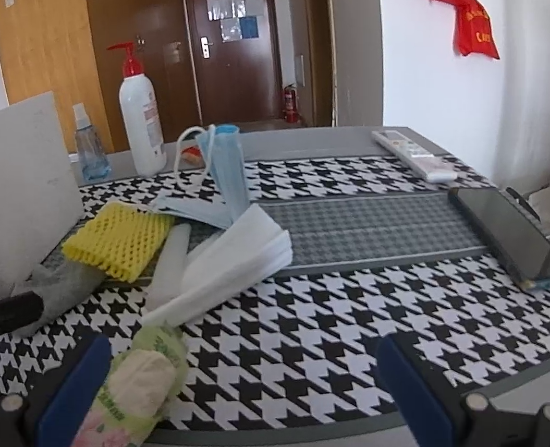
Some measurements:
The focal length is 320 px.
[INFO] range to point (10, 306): 12 centimeters
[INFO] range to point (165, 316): 18 centimeters
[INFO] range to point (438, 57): 116 centimeters
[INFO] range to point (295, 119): 360 centimeters
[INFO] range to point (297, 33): 290 centimeters
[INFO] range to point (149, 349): 14 centimeters
